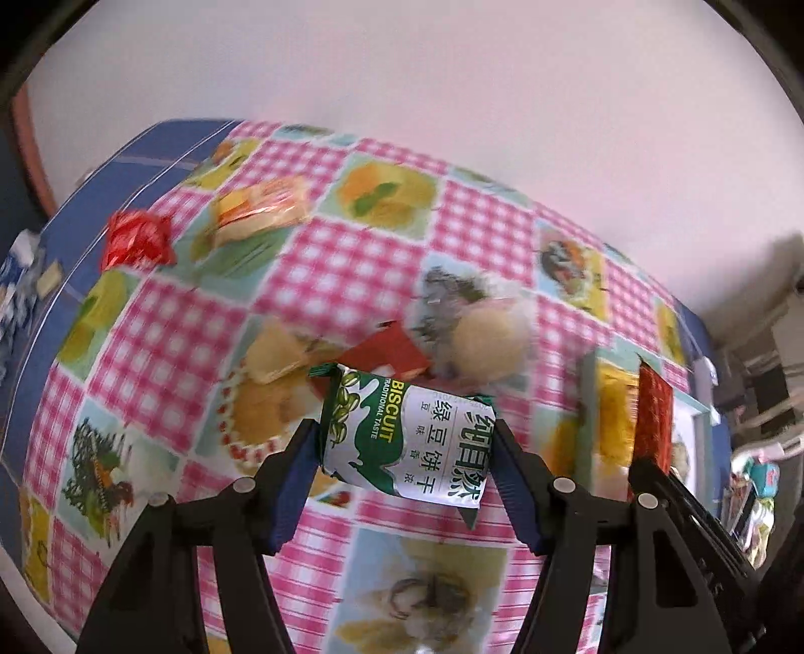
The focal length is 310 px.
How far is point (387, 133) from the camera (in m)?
0.347
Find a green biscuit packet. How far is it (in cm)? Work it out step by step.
Position in the image: (403, 439)
Opposite edges: (383, 492), (407, 382)
Span in pixels = √((407 − 383)² + (492 − 382)²) = 113 px
Physical span ≈ 4.0 cm
Depth = focal length × physical span ÷ span in pixels = 310 × 4.0 ÷ 113 = 11.0 cm
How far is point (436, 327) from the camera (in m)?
0.259
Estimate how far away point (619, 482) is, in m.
0.195
